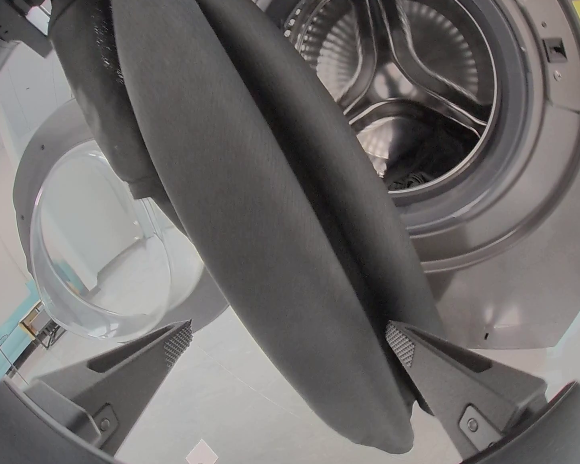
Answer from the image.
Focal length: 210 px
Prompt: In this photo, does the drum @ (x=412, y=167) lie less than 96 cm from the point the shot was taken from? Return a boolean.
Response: true

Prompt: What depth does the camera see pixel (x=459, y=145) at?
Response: 34.1 cm

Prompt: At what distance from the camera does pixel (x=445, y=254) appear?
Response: 23.1 cm

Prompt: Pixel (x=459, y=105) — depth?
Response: 30.4 cm

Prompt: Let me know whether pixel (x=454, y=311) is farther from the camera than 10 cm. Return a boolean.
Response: true

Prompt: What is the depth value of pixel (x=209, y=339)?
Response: 62.8 cm

